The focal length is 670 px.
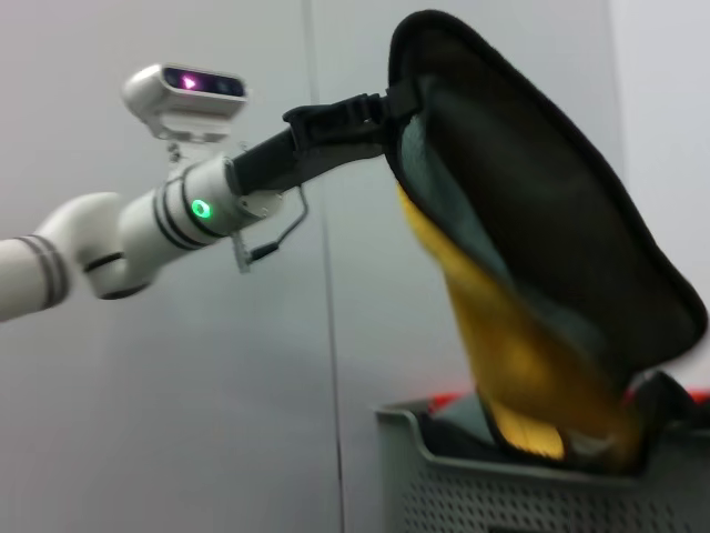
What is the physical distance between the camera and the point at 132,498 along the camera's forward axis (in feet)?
2.267

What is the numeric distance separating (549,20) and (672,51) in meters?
0.153

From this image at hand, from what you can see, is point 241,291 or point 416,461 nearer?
point 416,461

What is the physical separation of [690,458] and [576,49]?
59.1cm

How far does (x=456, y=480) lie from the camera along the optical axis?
573mm

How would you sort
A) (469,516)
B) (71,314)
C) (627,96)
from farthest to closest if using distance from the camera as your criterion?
(627,96), (71,314), (469,516)

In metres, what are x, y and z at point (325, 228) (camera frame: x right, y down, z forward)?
(-0.043, -0.046, 0.778)

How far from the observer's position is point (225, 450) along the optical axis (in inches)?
28.45

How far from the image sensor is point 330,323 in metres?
0.775

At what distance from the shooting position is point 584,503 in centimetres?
48.7

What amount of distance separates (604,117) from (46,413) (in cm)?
74.3

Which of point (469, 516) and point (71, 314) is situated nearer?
point (469, 516)

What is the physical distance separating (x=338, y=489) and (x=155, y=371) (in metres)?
0.243

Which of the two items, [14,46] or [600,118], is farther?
[600,118]

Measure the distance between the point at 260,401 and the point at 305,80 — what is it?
1.212 ft

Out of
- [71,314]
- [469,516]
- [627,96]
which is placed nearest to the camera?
[469,516]

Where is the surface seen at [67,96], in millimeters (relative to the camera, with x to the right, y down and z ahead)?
(-310, -181, 712)

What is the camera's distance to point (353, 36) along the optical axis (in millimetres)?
798

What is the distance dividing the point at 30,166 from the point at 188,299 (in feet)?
0.685

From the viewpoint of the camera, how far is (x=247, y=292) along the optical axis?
0.750 meters

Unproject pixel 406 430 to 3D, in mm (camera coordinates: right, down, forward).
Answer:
(40, 149, 617)

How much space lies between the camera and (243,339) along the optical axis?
0.743 meters

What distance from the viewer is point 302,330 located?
763mm
